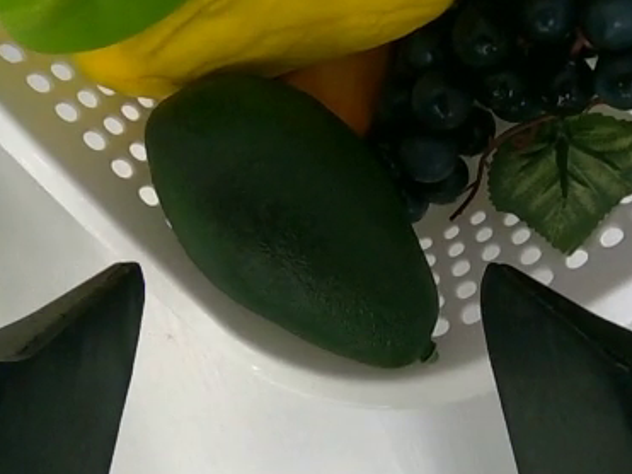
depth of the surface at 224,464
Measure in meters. 0.327 m
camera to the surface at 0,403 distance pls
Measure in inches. 3.4 in
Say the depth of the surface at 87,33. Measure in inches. 6.3 in
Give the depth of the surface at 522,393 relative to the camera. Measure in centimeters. 12.3 cm
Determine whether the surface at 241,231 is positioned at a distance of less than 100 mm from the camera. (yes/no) no
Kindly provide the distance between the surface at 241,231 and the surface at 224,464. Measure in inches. 7.5 in
